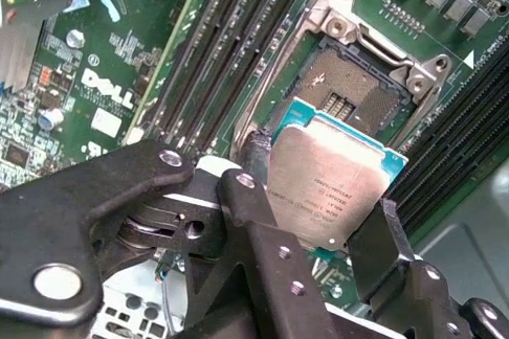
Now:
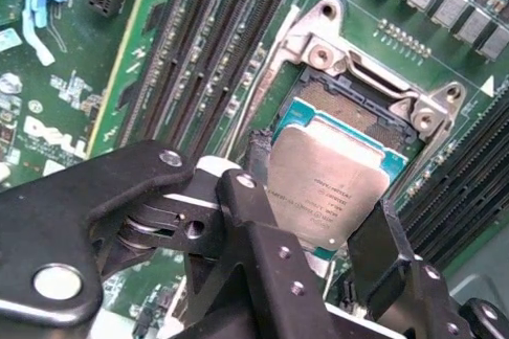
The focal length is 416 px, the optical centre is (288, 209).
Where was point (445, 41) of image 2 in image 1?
[436, 19]
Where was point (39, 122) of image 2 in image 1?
[95, 74]
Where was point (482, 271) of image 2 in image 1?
[460, 220]
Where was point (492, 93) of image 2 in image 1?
[473, 65]
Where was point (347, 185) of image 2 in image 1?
moved
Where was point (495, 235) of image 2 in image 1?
[473, 190]
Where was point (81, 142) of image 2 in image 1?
[128, 94]
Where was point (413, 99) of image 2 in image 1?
[408, 67]
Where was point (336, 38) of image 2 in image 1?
[349, 13]
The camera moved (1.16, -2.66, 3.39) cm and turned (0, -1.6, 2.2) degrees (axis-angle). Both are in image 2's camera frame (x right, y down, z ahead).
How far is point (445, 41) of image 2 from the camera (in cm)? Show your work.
Same point in image 1: (436, 19)
Lens distortion: small
Corrected for the turn = (436, 19) rotated by (0, 1.6, -2.2) degrees = (442, 11)
Parallax in y = 11 - 41 = -30 px
Pixels from centre = 11 - 209 = -198 px
Depth = (focal length * move down - pixels from centre * move ahead) / parallax = (416 * (-2.66) - (-198) * 3.39) / (-30) = (-1106.56 - (-671.22)) / (-30) = -435.34 / (-30) = 14.5 cm
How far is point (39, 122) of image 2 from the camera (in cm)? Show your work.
Same point in image 1: (95, 74)
Lens distortion: small
Corrected for the turn = (95, 74) rotated by (0, 1.6, -2.2) degrees = (104, 83)
Parallax in x = 104 - 39 = 65 px
Pixels from centre = 104 - 288 = -184 px
Depth = (focal length * move right - pixels from centre * move ahead) / parallax = (416 * 1.16 - (-184) * 3.39) / 65 = (482.56 - (-623.76)) / 65 = 1106.32 / 65 = 17.0 cm
